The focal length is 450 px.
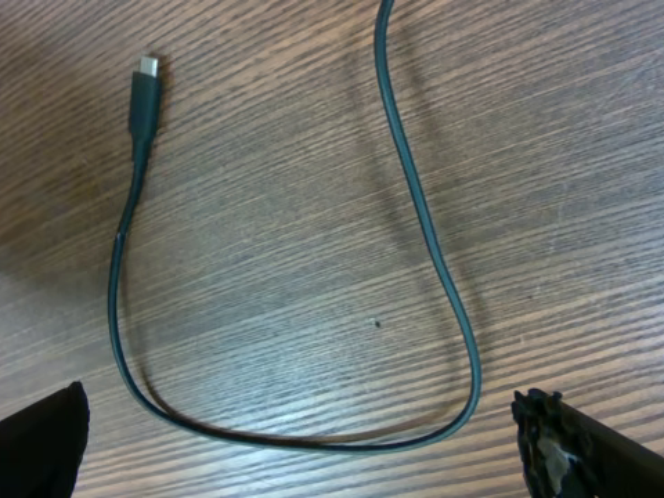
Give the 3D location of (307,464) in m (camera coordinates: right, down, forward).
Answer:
(-0.012, 0.106, 0.221)

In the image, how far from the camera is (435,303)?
0.609 feet

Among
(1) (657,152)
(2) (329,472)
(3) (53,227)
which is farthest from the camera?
(2) (329,472)

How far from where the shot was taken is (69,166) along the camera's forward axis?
185mm

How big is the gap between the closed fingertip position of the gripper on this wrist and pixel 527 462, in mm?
48

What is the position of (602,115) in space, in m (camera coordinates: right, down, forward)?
(0.091, -0.045, 0.156)

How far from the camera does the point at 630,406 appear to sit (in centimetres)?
19.1

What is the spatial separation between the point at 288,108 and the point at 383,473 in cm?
17.4

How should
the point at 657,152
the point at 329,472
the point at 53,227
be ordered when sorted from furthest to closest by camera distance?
the point at 329,472 > the point at 53,227 > the point at 657,152

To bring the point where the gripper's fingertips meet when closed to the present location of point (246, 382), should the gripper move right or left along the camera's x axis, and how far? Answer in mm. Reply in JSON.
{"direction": "left", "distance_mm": 34}

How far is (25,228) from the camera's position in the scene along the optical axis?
7.79 inches

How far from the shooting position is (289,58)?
6.37 inches

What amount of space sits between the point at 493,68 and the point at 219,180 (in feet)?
0.357

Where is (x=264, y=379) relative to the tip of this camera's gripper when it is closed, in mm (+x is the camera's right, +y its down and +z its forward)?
(-25, 26, 113)

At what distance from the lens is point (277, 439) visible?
0.716 ft

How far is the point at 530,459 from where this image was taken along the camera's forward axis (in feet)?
0.306

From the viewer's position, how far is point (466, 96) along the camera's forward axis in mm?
159

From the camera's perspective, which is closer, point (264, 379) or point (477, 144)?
point (477, 144)

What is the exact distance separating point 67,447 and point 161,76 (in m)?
0.137

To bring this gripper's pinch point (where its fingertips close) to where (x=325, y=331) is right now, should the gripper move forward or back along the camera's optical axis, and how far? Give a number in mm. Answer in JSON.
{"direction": "forward", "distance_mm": 101}

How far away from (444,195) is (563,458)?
0.348 feet

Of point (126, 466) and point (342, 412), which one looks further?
point (126, 466)

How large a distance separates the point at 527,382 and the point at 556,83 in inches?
4.65

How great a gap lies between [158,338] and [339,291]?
91 millimetres

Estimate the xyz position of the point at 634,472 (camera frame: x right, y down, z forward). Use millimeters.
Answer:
(43, 32, 66)

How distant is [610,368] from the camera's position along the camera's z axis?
18.6cm

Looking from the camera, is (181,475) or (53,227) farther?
(181,475)
